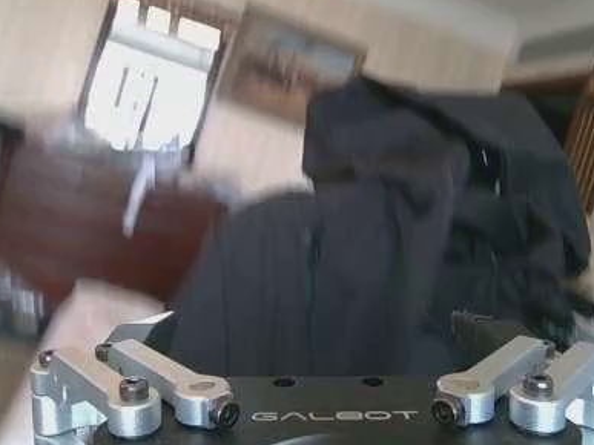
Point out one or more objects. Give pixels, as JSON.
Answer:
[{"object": "coat", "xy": [405, 241]}]

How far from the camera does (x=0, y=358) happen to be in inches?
99.01

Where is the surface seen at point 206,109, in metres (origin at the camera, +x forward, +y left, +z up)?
(3.560, 0.537, 0.670)

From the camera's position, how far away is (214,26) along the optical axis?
11.434 feet

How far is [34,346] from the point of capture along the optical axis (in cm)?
273.1

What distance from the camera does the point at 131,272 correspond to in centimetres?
312.1

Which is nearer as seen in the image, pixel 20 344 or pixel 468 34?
pixel 20 344

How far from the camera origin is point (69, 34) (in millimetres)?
3329

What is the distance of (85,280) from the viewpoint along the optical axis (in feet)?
10.05

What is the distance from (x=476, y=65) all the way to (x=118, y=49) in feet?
7.47

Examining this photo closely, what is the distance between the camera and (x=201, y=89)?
3.52 m

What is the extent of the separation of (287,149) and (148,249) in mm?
1106

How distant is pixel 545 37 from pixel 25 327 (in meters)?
3.33

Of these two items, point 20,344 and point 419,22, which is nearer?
point 20,344

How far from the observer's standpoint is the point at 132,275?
312.5 cm

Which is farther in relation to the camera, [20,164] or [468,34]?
[468,34]

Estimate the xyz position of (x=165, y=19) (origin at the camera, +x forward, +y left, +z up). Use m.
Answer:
(3.409, 0.760, 1.171)

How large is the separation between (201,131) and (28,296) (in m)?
1.32
